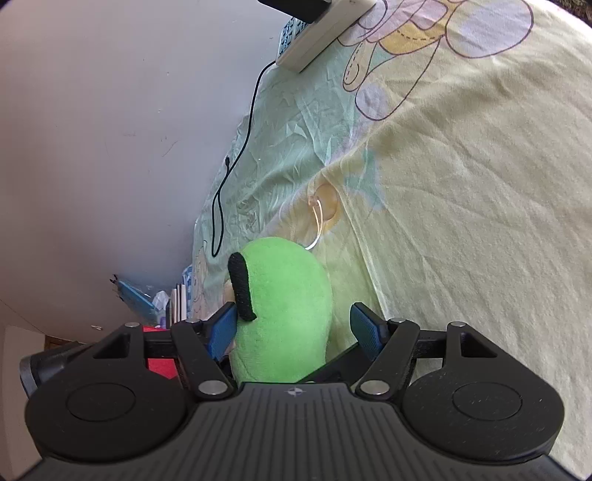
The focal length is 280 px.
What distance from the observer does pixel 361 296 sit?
16.8 centimetres

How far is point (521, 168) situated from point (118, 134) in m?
0.639

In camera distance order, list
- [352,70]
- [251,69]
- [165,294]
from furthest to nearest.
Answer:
[165,294]
[251,69]
[352,70]

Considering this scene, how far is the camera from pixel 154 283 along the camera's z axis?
102.1 cm

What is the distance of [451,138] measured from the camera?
123 mm

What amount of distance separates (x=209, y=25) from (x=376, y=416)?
1.651 ft

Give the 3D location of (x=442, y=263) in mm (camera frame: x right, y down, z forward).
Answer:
(71, 11, 121)

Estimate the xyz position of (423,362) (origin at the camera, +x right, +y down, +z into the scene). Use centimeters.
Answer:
(5.7, 5.6, 10.8)

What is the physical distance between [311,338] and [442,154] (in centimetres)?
11.6

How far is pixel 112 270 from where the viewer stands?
2.979 feet

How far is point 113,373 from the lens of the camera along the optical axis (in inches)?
2.05

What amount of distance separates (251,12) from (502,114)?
1.366 feet

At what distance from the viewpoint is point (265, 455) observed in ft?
0.122

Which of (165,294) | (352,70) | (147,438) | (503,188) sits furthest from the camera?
(165,294)

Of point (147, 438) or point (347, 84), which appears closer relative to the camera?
point (147, 438)

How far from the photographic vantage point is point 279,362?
0.118m

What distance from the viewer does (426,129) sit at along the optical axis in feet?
0.451

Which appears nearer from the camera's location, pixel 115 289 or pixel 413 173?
pixel 413 173

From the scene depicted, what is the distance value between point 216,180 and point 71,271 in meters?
0.854

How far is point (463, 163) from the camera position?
11.6cm

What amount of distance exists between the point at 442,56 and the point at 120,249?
984mm

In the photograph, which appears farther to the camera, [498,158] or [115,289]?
[115,289]

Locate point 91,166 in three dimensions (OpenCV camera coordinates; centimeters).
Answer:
(-49.7, -17.9, 50.9)
